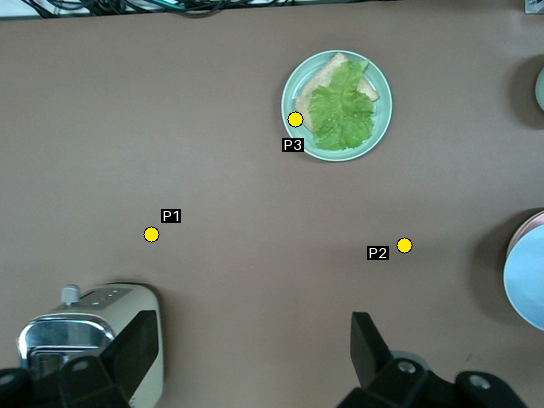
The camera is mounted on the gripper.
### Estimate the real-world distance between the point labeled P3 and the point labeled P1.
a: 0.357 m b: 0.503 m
a

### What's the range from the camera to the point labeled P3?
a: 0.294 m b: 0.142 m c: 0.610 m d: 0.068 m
c

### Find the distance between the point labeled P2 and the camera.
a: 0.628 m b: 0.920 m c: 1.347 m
a

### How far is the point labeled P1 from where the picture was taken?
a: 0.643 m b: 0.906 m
a

